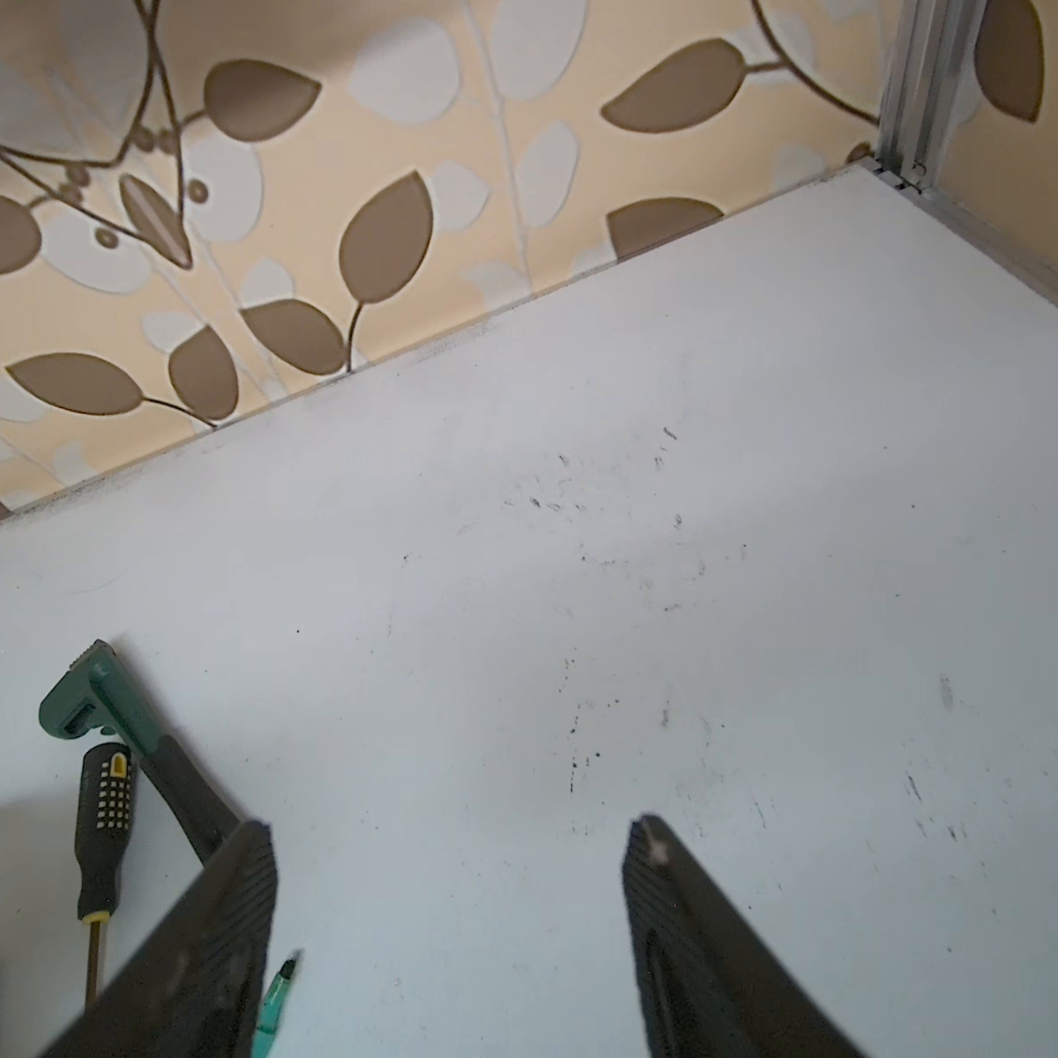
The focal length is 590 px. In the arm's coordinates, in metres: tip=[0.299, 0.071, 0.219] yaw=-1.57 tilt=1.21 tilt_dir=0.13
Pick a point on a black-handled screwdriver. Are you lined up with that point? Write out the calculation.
Black-handled screwdriver: pixel (107, 765)
Where the gripper would land if lowered straight down: (619, 981)
Gap right in the image ≈ -0.287 m
Gap up in the image ≈ 0.110 m
Image right, in the arm's axes = (cos(yaw), sin(yaw)) = (cos(-1.57), sin(-1.57)) = (0.001, -1.000)
Image up, in the arm's axes = (-sin(yaw), cos(yaw)) = (1.000, 0.001)
Move = gap right × image right + gap up × image up = -0.287 × (0.001, -1.000) + 0.110 × (1.000, 0.001) = (0.110, 0.287) m
Target = tip + move = (0.299, 0.071) + (0.110, 0.287) = (0.409, 0.358) m
Distance to move = √(0.110² + 0.287²) = 0.307 m
Lined up (within 0.02 m)? 0.307 ≥ 0.02, so no
